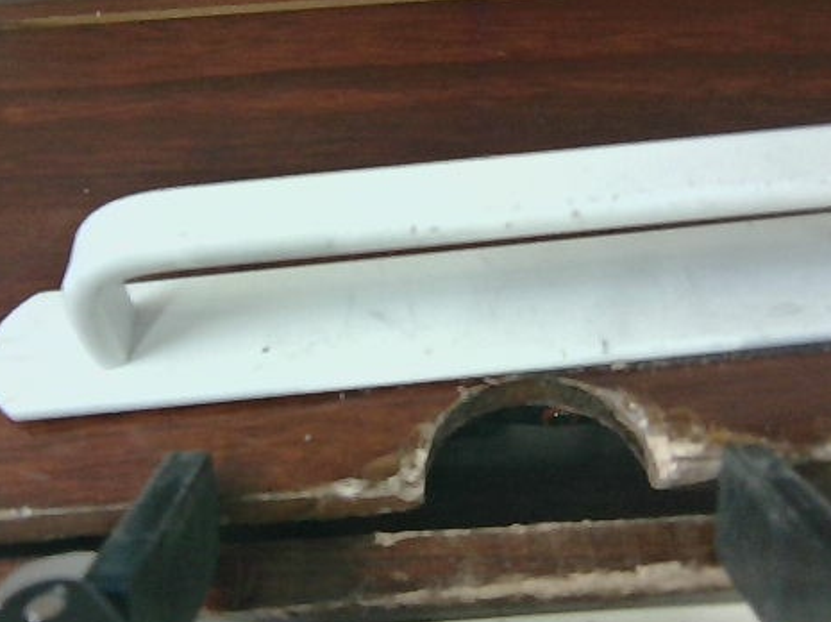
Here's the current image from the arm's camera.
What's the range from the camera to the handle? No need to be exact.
144 mm.

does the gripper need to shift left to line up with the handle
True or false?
False.

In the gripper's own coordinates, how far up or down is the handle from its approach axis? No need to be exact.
54 mm up.

